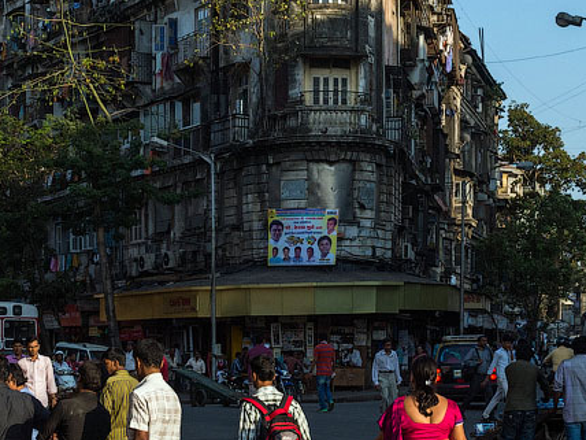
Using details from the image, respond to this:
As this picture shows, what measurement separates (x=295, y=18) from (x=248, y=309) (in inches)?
371

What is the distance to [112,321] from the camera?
4394 centimetres

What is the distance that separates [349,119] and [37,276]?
15600 millimetres

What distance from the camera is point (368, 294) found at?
4379cm

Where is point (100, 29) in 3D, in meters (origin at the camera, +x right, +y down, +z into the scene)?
(-7.60, -7.51, 53.44)

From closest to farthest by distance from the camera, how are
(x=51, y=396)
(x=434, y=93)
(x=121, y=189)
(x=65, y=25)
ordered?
1. (x=51, y=396)
2. (x=65, y=25)
3. (x=121, y=189)
4. (x=434, y=93)

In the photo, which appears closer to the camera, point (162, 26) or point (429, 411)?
point (429, 411)

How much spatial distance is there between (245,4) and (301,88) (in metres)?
3.28

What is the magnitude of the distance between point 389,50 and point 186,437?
25.4 metres

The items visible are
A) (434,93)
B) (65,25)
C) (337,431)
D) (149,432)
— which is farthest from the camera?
(434,93)

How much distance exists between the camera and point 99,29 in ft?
175

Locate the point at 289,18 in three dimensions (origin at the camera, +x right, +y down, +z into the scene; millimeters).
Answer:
(-110, -6426, 43326)

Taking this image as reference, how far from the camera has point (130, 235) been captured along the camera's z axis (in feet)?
174

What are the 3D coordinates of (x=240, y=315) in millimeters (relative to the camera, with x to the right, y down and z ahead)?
(-1730, 3121, 44823)

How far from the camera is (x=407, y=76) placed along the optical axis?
161 ft

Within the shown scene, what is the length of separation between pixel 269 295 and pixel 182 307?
3.88m

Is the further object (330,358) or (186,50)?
(186,50)

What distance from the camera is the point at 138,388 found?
8.89 meters

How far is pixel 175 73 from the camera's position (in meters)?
48.9

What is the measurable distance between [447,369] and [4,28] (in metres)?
38.4

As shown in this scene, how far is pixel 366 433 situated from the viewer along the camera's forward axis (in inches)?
992

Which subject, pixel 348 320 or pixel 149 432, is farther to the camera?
pixel 348 320

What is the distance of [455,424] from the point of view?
9287 millimetres
